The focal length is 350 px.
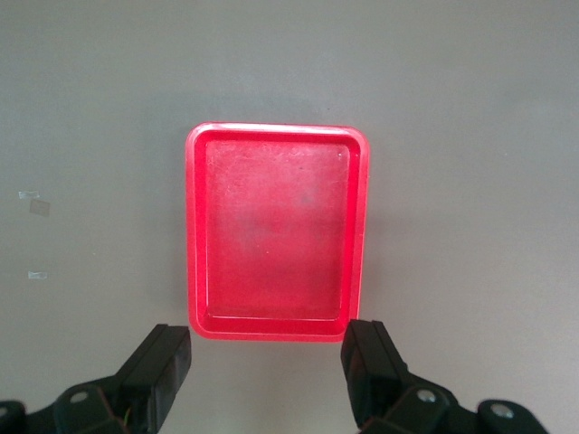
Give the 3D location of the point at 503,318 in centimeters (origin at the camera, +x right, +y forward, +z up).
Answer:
(35.1, 57.5, -16.6)

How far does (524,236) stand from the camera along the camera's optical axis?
55.1 centimetres

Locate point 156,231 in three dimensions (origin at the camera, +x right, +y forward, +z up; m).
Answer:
(-0.213, 0.551, -0.021)

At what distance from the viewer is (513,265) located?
22.03 inches

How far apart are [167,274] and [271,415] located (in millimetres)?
306

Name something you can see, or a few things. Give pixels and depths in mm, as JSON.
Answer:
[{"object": "red tray", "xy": [192, 235], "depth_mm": 525}]

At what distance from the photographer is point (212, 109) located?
519 millimetres

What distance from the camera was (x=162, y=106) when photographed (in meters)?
0.518

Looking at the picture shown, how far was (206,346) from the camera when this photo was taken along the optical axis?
0.583 meters

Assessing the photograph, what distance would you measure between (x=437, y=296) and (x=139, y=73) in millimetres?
575

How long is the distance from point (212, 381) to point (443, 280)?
42.2 cm

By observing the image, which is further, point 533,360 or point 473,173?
point 533,360

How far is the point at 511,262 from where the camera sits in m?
0.559

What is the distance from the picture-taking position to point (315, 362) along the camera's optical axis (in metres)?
0.589

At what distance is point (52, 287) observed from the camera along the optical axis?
567mm

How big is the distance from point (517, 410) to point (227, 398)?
0.573 metres

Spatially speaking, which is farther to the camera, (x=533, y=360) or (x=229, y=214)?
(x=533, y=360)

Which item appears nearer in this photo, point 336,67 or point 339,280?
point 336,67
